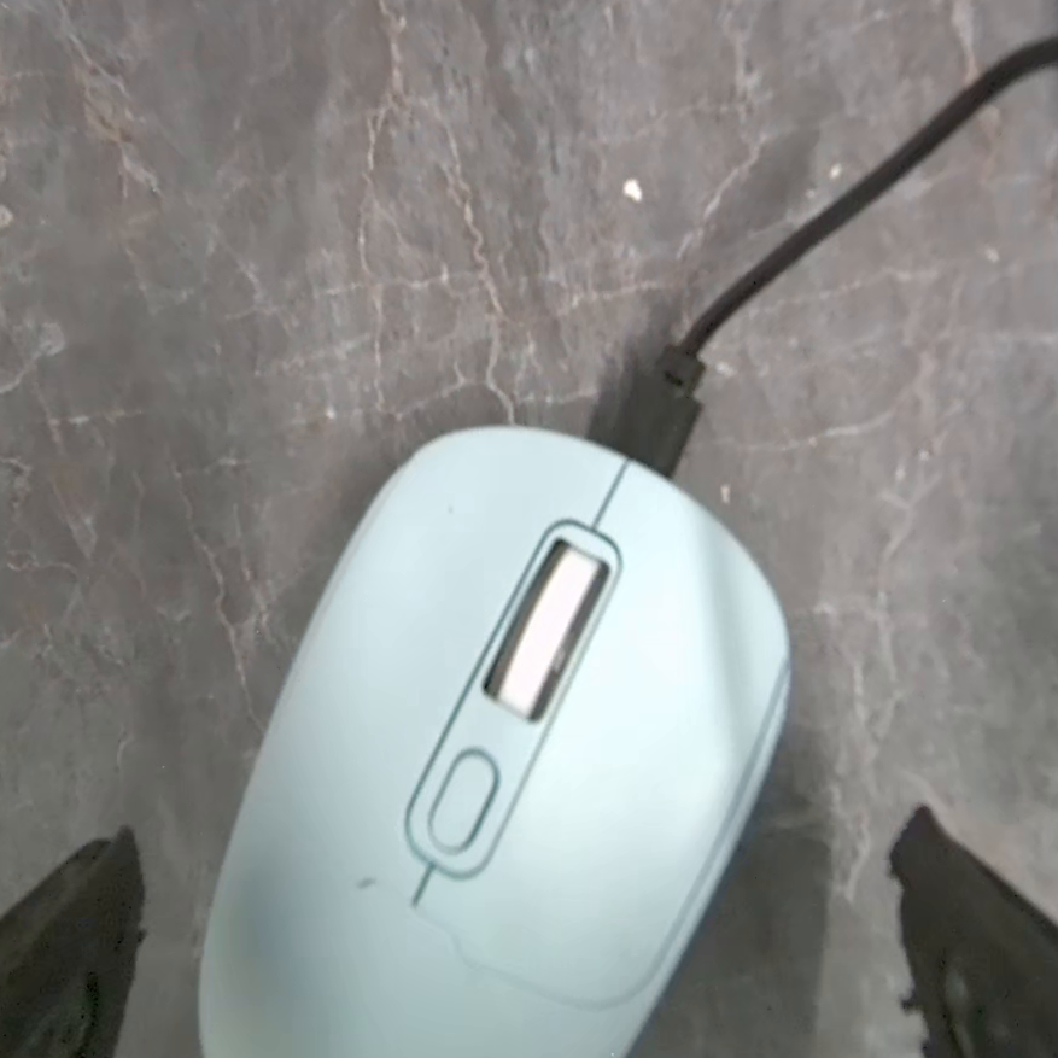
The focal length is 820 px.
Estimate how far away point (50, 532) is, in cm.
14.6
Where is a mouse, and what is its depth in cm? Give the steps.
Location: (497, 734)
Edge pixels: (267, 728), (706, 906)
Span in the image = √((706 − 267)² + (906 − 728)²) = 474 px
True span ≈ 5.5 cm
Distance from the camera = focal length × true span / span in the image = 820 × 5.5 / 474 = 9.5 cm
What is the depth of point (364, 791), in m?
0.094
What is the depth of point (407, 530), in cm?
10.4
